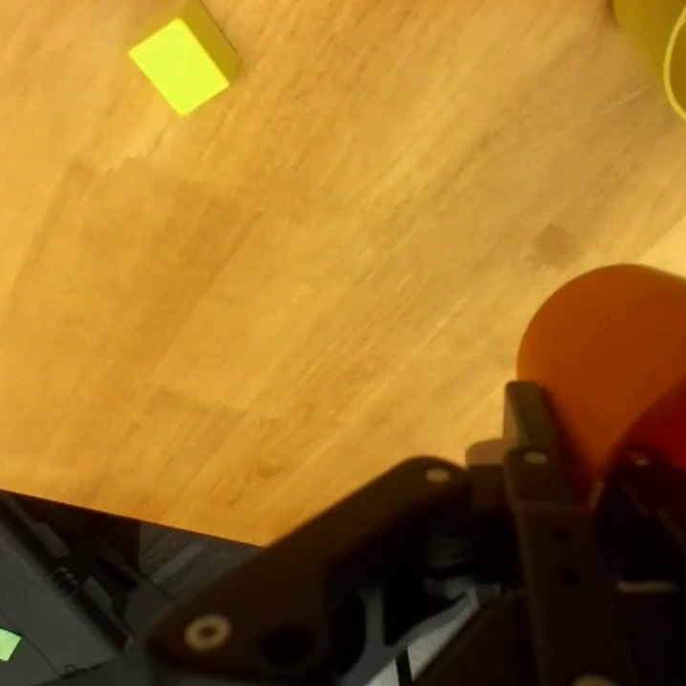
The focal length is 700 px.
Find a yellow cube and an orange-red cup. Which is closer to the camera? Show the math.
Yellow cube: pixel (186, 58), depth: about 30.4 cm
Orange-red cup: pixel (681, 370), depth: about 12.9 cm
Compare the depths: 12.9 < 30.4
Closer: orange-red cup
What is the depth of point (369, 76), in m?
0.354
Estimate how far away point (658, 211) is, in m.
0.449
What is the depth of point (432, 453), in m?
0.580
